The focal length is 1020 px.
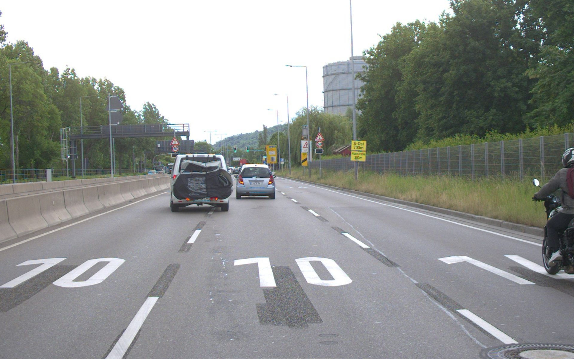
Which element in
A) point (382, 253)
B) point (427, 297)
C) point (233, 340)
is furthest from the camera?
point (382, 253)

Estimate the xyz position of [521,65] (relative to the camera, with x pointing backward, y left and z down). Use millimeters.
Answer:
(-65274, -15090, -6999)

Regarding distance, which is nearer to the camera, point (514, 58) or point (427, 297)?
point (427, 297)

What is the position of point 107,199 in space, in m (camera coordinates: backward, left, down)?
(-34.99, 6.06, 0.79)

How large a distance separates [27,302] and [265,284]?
3.10m

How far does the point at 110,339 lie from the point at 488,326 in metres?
3.51

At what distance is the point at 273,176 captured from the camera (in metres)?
45.1

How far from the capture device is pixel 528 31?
221 feet

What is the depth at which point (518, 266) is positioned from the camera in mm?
15259

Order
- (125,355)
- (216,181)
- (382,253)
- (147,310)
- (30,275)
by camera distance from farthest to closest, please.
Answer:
(216,181) → (382,253) → (30,275) → (147,310) → (125,355)

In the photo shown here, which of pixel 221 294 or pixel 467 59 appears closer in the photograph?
pixel 221 294

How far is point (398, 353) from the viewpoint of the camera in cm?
826

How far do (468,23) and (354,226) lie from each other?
4466 cm

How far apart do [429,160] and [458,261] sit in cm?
3869

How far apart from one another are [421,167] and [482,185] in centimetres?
2192

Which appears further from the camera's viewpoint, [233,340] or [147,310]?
[147,310]

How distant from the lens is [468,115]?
7084 centimetres

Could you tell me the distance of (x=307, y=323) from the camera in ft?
32.2

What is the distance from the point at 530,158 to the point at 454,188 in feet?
10.9

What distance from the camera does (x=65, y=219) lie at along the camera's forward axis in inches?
1020

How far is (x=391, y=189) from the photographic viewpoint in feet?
150

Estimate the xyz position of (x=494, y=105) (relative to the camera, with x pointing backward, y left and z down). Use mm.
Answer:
(-70981, -14492, -4838)

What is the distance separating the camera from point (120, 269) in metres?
14.8
